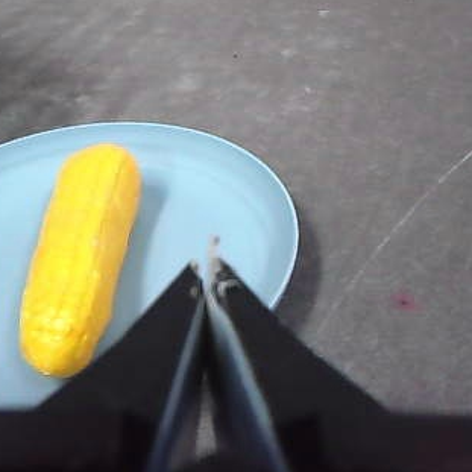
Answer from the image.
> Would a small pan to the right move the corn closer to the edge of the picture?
Yes.
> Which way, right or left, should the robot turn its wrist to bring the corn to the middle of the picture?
Left.
